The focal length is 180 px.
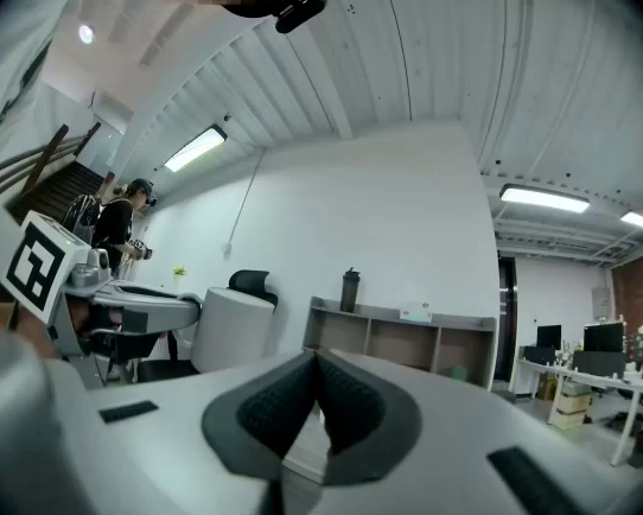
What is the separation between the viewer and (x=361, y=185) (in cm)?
120.5

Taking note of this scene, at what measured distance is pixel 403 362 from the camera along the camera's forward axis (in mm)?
762

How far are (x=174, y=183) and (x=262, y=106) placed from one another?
8.633 ft

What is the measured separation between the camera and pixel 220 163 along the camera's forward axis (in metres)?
2.212

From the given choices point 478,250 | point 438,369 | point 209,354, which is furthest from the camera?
point 478,250

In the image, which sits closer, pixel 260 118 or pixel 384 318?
pixel 384 318

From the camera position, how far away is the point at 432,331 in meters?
0.762

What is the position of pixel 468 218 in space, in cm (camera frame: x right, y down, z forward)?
(83.3, -22.1, 85.7)

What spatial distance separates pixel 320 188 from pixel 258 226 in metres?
0.618

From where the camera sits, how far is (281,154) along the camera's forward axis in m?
1.740

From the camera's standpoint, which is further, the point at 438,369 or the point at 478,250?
the point at 478,250

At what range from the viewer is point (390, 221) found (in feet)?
3.397

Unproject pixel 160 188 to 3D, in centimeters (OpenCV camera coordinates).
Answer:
(-345.2, -153.1, 292.5)

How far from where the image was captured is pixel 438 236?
89.8cm

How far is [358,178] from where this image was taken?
4.053 ft

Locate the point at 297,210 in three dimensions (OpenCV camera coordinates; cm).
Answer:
(-18.7, -36.5, 135.8)

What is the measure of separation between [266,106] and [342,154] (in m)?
0.939

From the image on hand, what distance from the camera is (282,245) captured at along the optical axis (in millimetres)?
1295

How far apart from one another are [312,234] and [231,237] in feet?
2.825

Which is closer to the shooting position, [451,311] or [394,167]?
[451,311]

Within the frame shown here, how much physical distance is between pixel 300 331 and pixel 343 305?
34.0 centimetres

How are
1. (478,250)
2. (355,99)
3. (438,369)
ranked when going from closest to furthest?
1. (438,369)
2. (478,250)
3. (355,99)

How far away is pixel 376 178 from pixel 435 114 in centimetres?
90.8
